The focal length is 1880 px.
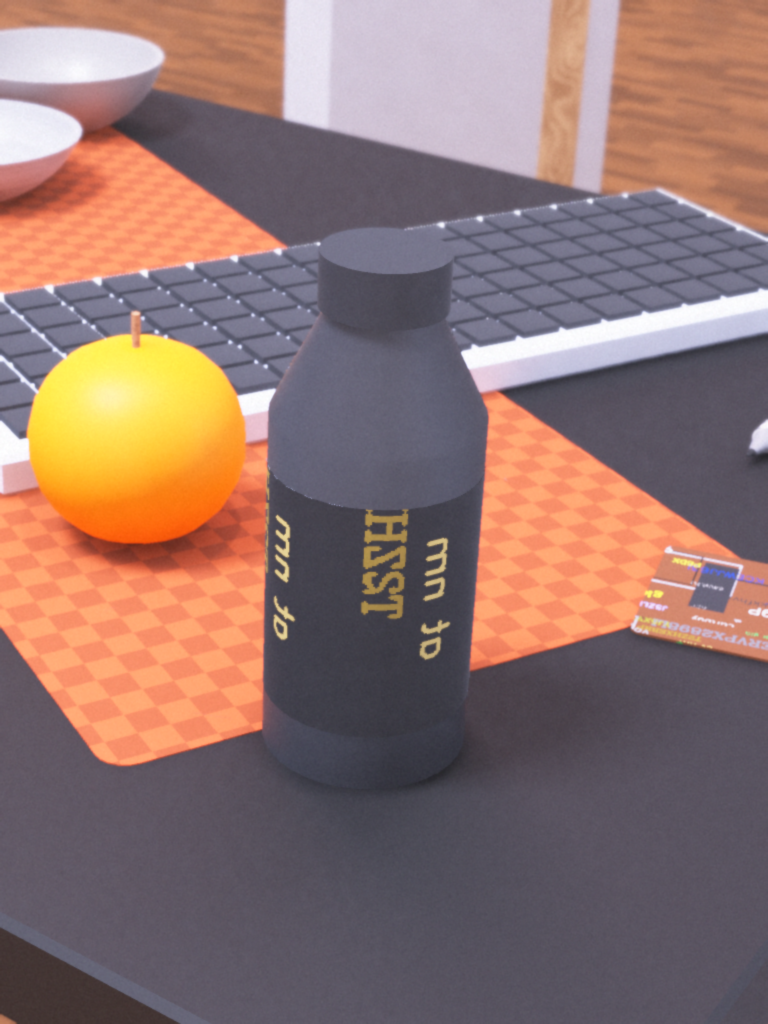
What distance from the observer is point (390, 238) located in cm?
42.0

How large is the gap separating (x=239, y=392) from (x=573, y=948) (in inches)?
10.40

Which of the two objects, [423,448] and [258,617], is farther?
[258,617]

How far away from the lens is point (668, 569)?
551mm

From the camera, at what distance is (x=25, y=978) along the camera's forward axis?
40.5 centimetres

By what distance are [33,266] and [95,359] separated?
236mm

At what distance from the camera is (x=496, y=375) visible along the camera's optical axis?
2.153ft

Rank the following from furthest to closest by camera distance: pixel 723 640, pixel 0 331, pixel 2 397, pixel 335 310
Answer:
pixel 0 331 > pixel 2 397 > pixel 723 640 > pixel 335 310

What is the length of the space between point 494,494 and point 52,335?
16.8 centimetres

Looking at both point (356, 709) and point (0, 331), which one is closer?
point (356, 709)

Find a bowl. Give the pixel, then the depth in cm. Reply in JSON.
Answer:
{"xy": [78, 63], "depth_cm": 95.9}

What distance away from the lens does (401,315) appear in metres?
0.405

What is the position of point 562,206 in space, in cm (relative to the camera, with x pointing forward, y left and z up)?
(79.4, -7.6, 12.9)

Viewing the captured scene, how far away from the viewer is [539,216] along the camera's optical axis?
0.781 metres

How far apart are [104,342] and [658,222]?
0.320 m

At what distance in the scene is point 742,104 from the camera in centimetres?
374.7

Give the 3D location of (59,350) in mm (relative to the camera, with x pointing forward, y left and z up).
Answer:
(639, 111, 55)

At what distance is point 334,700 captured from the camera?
439mm
